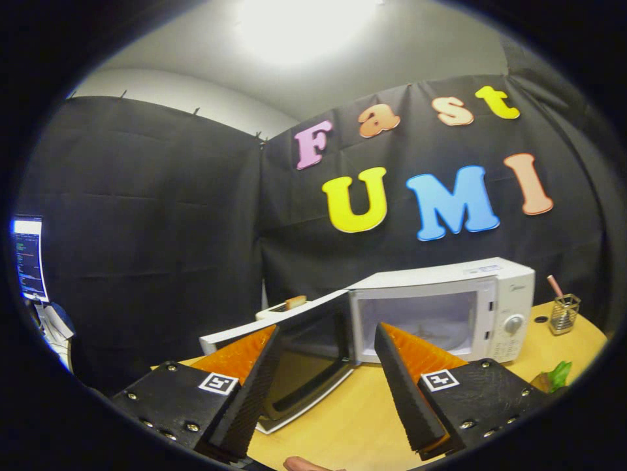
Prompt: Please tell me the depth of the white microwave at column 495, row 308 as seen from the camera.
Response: Estimated at 257 mm.

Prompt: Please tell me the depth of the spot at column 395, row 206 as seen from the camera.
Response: Estimated at 814 mm.

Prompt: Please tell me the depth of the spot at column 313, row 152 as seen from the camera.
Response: Estimated at 1092 mm.

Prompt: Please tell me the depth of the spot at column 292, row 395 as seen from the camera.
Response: Estimated at 252 mm.

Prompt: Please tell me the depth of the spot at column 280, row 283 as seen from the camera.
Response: Estimated at 1112 mm.

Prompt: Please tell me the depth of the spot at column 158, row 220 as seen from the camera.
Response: Estimated at 772 mm.

